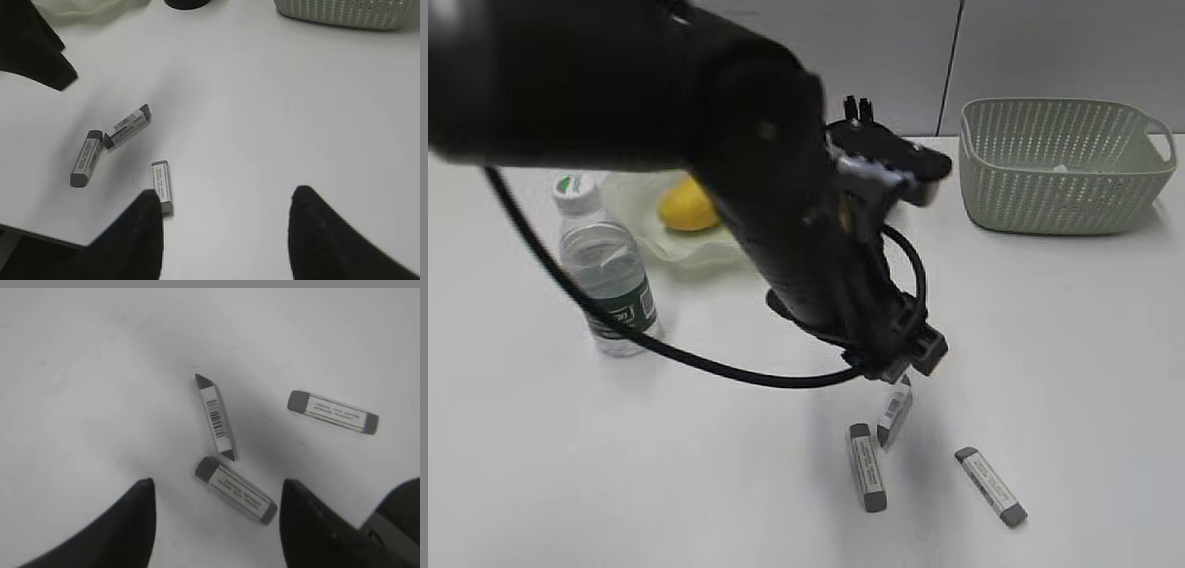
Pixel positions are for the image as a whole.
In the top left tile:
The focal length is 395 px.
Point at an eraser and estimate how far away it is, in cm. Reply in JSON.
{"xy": [161, 186], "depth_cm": 37.6}
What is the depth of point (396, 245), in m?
0.335
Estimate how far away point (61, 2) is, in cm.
53.3
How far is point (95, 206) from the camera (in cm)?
38.1
